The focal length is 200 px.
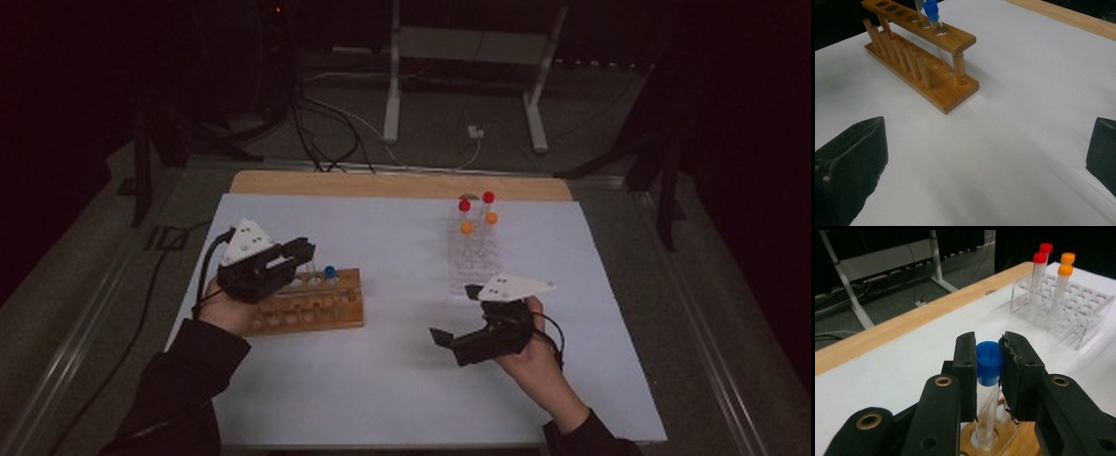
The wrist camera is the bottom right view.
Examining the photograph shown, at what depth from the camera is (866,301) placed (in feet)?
5.734

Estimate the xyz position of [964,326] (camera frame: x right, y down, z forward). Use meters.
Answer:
(-0.003, -0.033, 0.407)

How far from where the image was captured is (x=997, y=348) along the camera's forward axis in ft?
0.316

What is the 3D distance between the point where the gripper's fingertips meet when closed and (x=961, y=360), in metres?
0.036

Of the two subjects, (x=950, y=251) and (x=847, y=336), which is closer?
(x=847, y=336)

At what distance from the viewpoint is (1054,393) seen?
0.064 meters

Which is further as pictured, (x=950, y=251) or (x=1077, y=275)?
(x=950, y=251)

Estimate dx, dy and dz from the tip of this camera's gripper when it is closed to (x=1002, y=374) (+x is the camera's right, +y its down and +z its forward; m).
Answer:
(0.005, 0.007, -0.019)

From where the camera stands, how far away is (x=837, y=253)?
146.5cm

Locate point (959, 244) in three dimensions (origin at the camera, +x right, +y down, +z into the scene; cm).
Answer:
(-7.0, -113.8, 236.1)

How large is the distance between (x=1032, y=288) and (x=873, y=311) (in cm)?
151.8

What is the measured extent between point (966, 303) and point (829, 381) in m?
0.328

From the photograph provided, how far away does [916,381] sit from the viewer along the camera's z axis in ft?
1.018

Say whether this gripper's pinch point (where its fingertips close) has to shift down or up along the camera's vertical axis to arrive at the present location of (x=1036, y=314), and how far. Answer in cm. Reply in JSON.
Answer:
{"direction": "up", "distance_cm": 6.3}

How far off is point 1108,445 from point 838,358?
1.422 feet

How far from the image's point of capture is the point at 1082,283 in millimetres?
513

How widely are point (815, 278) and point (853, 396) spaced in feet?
6.222

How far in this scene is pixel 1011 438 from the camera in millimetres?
158

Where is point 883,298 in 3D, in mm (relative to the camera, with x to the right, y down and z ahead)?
(-708, -385, 1771)

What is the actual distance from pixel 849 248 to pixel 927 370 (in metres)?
1.709

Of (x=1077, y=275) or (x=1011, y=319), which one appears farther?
(x=1077, y=275)

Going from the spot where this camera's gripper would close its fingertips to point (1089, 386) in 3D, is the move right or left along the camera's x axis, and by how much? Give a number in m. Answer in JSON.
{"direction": "right", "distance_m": 0.165}

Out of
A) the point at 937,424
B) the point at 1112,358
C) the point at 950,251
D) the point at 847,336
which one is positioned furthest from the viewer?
the point at 950,251

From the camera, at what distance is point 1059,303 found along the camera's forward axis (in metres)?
0.330

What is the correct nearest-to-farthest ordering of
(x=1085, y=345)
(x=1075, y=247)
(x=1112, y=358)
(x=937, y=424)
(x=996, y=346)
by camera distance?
(x=937, y=424) → (x=996, y=346) → (x=1112, y=358) → (x=1085, y=345) → (x=1075, y=247)

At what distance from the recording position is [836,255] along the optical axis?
1367 mm

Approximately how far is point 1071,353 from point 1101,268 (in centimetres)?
77.5
